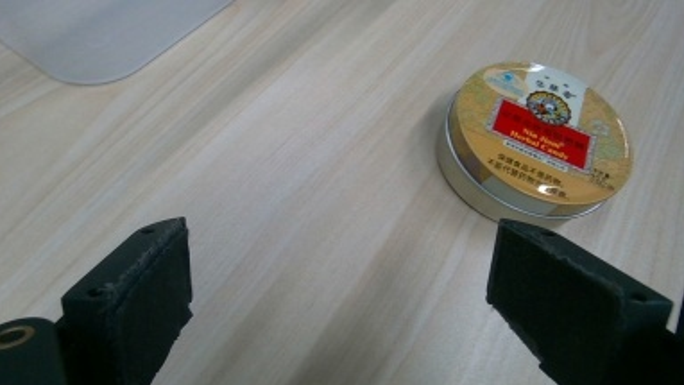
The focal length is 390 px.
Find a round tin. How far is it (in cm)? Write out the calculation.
Location: (536, 158)
Edges: (447, 121), (629, 174)
Apparent size = sqrt((629 - 447)^2 + (174 - 121)^2) = 190 px
True size: about 6.9 cm
Depth = focal length * true size / apparent size = 390 * 6.9 / 190 = 14.2 cm
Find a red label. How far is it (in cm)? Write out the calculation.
Location: (557, 140)
Edges: (496, 114), (588, 154)
Apparent size = sqrt((588 - 496)^2 + (154 - 114)^2) = 100 px
True size: about 3.7 cm
Depth = focal length * true size / apparent size = 390 * 3.7 / 100 = 14.4 cm
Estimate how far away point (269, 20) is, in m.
0.199
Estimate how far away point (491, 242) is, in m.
0.154
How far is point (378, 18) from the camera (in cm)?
20.6
